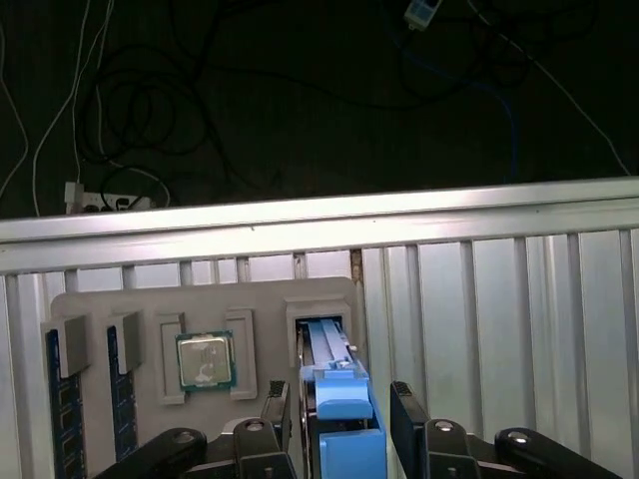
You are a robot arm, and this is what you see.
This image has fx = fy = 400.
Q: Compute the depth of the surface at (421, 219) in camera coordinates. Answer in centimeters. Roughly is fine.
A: 28 centimeters
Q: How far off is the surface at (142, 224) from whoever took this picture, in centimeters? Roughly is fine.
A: 27 centimeters
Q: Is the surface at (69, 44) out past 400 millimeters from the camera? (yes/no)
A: Yes
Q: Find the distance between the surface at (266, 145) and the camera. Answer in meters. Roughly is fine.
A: 1.10 meters
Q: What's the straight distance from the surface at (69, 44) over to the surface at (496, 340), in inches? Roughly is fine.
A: 52 inches
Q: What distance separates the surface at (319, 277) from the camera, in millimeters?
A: 274 millimeters
